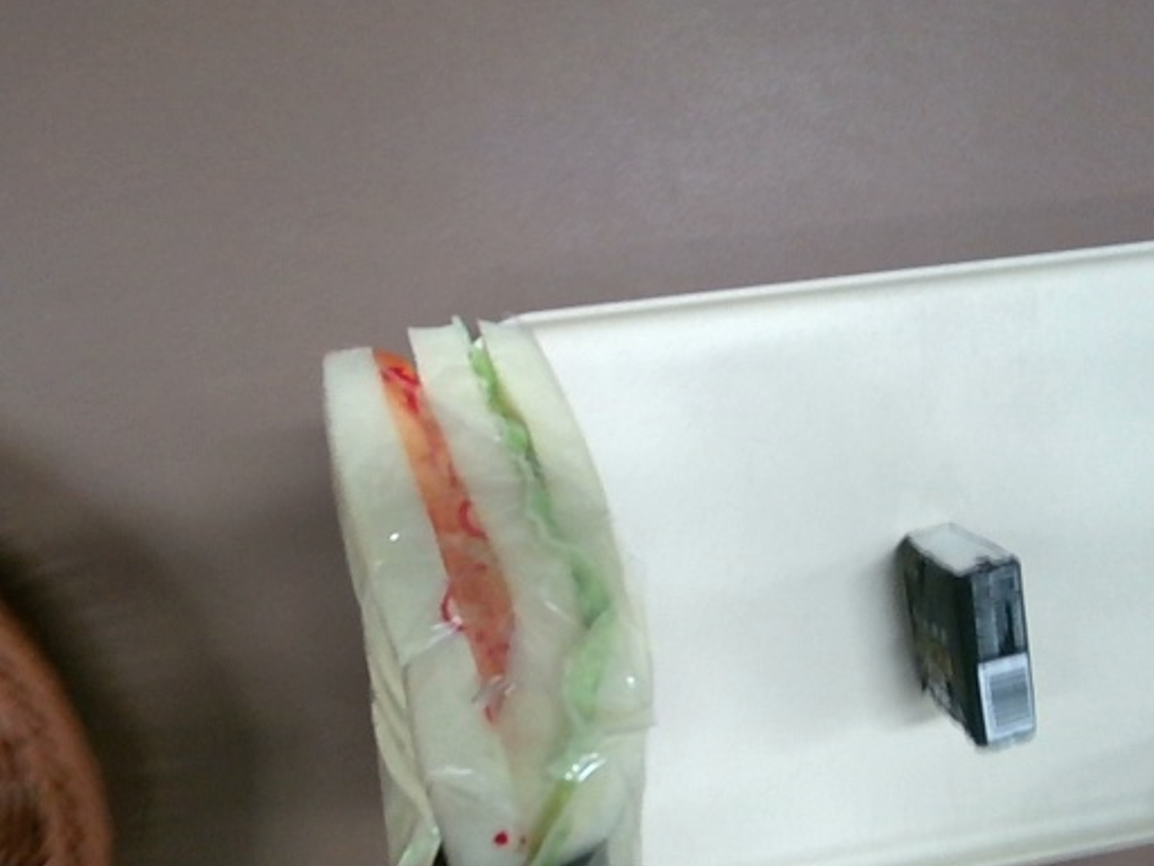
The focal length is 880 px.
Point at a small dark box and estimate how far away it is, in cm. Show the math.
Location: (965, 637)
Endpoints: (951, 525), (985, 748)
Span in pixels = √((985 − 951)² + (748 − 525)²) = 226 px
Actual span ≈ 8.8 cm
Distance from the camera = focal length × actual span ÷ span in pixels = 880 × 8.8 ÷ 226 = 34.3 cm
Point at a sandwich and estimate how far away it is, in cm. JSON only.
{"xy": [490, 655], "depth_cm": 12.8}
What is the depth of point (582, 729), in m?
0.125
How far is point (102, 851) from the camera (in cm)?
29.9
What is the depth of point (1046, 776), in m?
0.398
